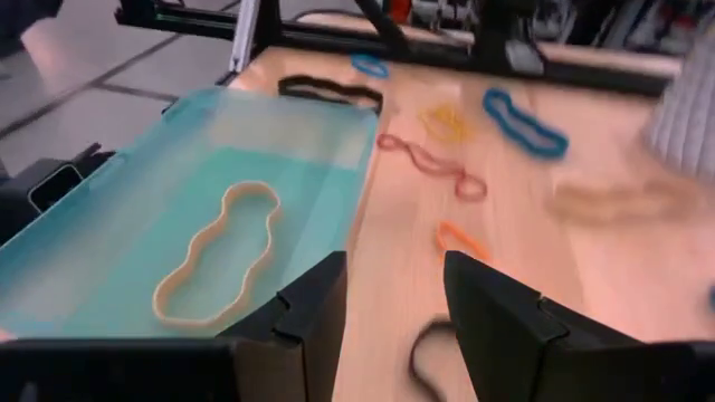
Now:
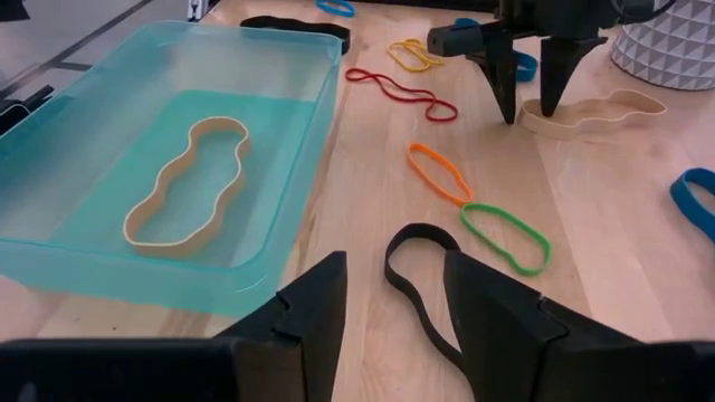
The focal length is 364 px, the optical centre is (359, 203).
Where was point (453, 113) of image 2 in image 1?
[482, 189]
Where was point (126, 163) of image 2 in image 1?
[161, 225]
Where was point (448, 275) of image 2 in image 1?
on the gripper
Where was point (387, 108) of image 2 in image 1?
[417, 180]
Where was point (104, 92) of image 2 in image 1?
[148, 156]
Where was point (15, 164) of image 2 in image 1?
[61, 235]
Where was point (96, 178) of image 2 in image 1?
[131, 240]
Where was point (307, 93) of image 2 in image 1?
[341, 159]
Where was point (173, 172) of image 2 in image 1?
[206, 240]
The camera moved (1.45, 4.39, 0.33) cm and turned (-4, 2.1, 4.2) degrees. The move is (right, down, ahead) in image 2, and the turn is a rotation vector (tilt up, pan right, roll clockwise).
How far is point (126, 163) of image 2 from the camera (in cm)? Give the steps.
Match in image 1: (161, 225)
Lens distortion: small
Corrected for the turn = (161, 225) rotated by (4, -2.1, -4.2) degrees = (145, 215)
Parallax in y = 215 - 163 = 52 px
Pixels from centre = 215 - 203 = 12 px
Depth = (focal length · move down - pixels from centre · move ahead) / parallax = (364 · 4.39 - 12 · 0.33) / 52 = (1597.96 - 3.96) / 52 = 1594 / 52 = 30.7 cm
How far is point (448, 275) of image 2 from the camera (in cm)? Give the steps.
Match in image 1: it moves with the camera, so can't triangulate
Depth ≈ 10.2 cm
